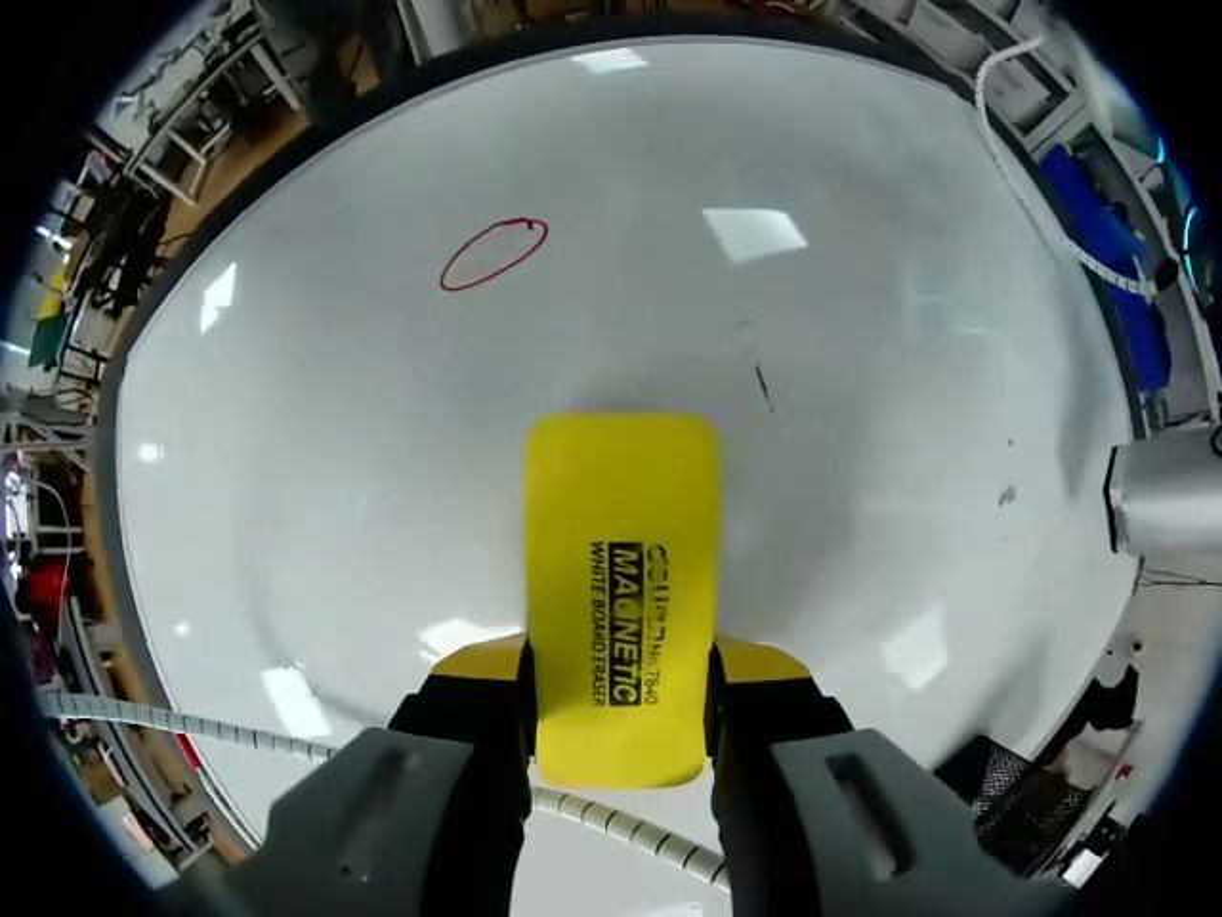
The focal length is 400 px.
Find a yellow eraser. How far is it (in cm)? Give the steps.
Location: (621, 486)
Edges: (527, 600), (715, 600)
Size in pixels = 715 - 527 = 188 px
True size ≈ 4.5 cm
Distance = focal length · true size / size in pixels = 400 · 4.5 / 188 = 9.6 cm
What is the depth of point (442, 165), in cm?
13.5
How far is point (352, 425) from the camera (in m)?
0.13
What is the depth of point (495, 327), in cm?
12.9
